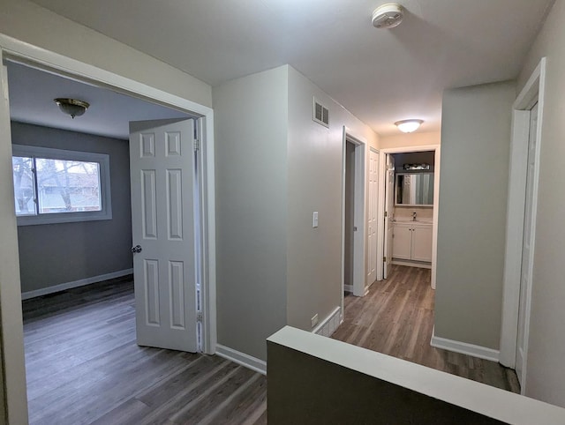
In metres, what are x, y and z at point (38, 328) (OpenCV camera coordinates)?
(-2.59, 1.23, 3.00)

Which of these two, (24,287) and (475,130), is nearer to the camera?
(475,130)

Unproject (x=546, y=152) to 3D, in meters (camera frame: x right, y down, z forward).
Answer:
(1.38, -0.31, 1.47)

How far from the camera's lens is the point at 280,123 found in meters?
2.07

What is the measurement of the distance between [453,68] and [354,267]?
2687 mm

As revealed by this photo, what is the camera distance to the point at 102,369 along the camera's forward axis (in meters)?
2.30

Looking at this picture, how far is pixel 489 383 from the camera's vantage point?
2129 millimetres

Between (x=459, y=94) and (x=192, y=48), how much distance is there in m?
2.22

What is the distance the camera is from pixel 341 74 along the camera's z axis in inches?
87.0

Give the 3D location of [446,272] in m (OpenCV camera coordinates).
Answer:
(1.49, 0.54, 2.57)

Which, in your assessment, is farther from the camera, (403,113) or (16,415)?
(403,113)

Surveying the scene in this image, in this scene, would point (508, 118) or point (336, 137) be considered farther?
point (336, 137)

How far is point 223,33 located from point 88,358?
279cm

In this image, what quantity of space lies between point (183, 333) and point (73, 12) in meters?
2.39

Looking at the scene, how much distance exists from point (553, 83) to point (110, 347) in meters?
3.68

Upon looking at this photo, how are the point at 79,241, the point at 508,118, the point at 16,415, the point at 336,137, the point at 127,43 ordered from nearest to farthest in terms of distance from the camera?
the point at 16,415
the point at 127,43
the point at 508,118
the point at 336,137
the point at 79,241

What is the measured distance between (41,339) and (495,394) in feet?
12.0

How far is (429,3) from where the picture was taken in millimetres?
1359

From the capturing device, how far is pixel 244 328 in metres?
2.36

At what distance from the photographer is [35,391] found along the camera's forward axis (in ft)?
6.69

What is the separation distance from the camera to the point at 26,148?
3.72 metres

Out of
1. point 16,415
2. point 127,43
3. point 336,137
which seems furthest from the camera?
point 336,137

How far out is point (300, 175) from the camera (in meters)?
2.26
